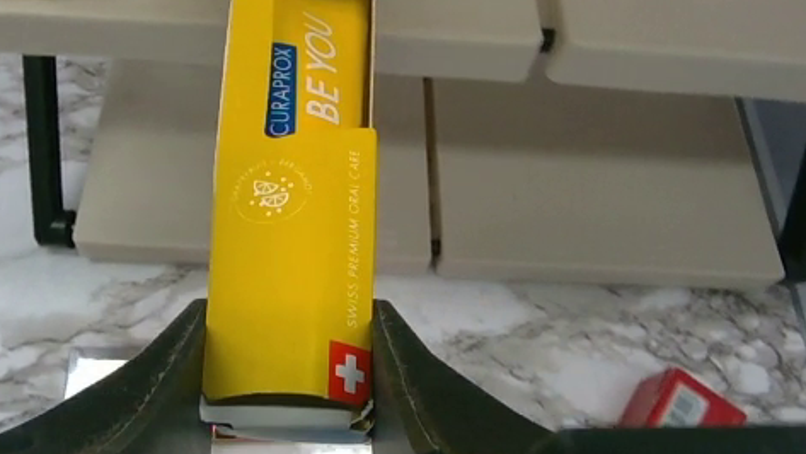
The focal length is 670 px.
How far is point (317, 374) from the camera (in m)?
0.128
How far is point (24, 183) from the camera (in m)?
0.467
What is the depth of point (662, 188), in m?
0.465
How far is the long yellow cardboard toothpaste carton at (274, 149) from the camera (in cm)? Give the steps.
Real size ≈ 3.4 cm
Opposite edges: (218, 148), (375, 153)
Size in the image = √((375 - 218)² + (153 - 148)²) = 157 px
Depth = focal length · real size / size in the image = 670 · 3.4 / 157 = 14.5 cm
